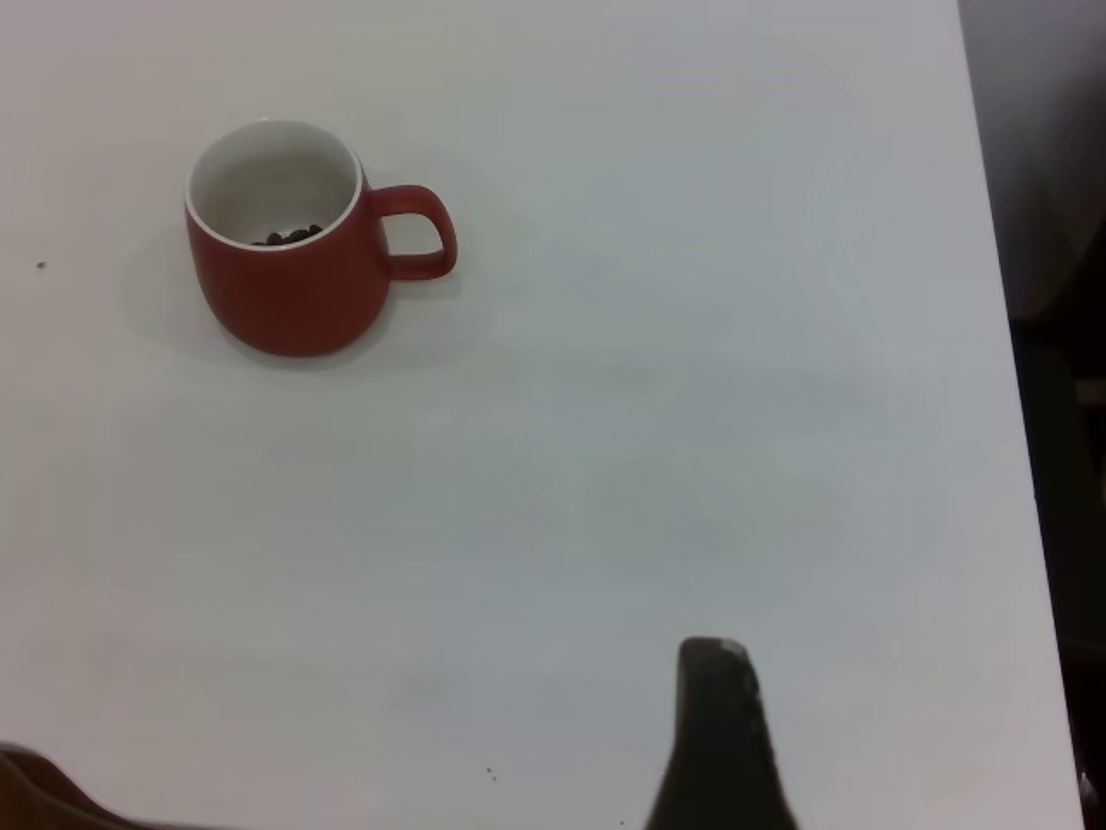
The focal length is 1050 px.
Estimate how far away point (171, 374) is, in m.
0.53
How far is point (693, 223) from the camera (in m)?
0.58
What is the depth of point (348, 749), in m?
0.45
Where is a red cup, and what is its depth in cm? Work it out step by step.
Location: (305, 298)
Endpoints: (237, 131), (373, 320)
Apparent size = sqrt((373 - 237)^2 + (320 - 131)^2) = 233 px
True size: about 10.8 cm
Distance from the camera = focal length * true size / apparent size = 1050 * 10.8 / 233 = 48.7 cm
